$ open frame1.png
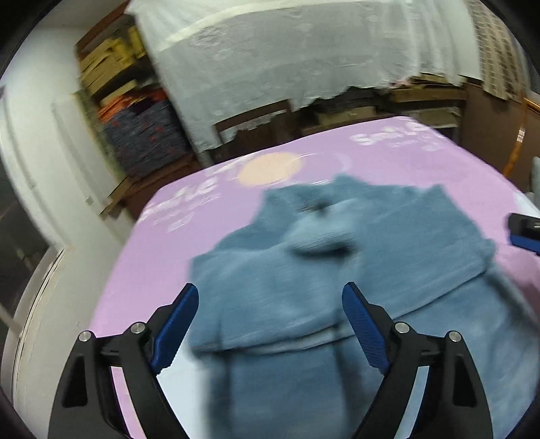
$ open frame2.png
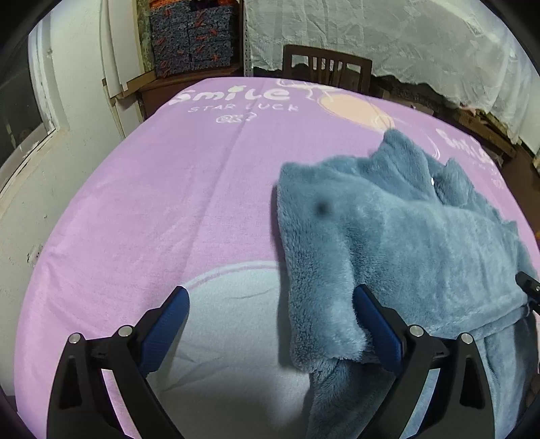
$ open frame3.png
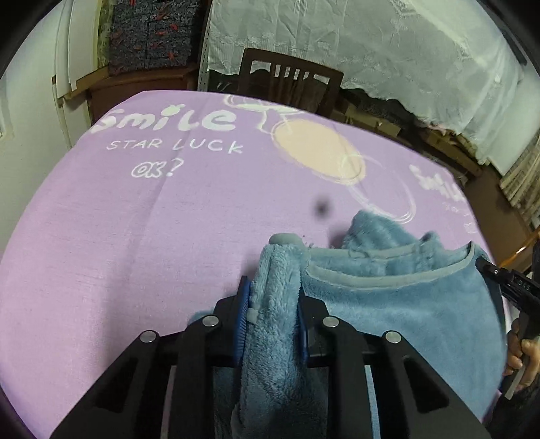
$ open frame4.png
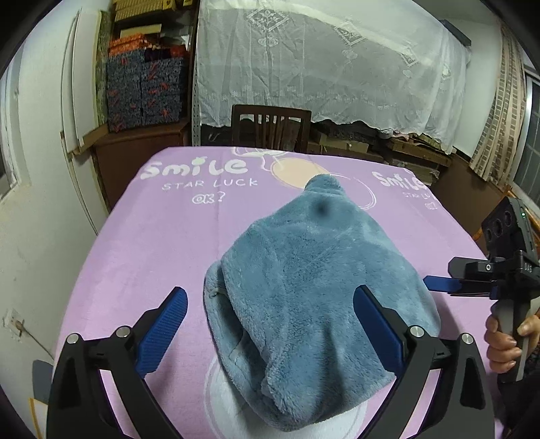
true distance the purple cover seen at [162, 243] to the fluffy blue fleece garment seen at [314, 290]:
209 millimetres
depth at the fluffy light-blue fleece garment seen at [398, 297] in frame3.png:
138 millimetres
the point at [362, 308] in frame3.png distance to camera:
132 millimetres
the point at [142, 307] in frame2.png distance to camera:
110 millimetres
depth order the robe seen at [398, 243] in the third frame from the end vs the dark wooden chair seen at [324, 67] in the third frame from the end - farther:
The dark wooden chair
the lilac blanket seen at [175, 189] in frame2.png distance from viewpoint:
175 millimetres
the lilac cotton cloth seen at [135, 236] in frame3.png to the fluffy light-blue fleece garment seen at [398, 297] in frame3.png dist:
216 millimetres
